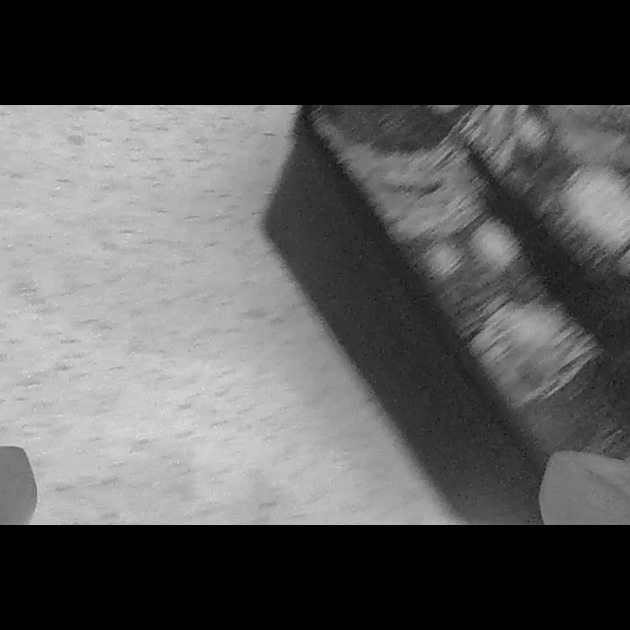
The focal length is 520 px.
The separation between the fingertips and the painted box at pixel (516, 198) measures 0.138 m.
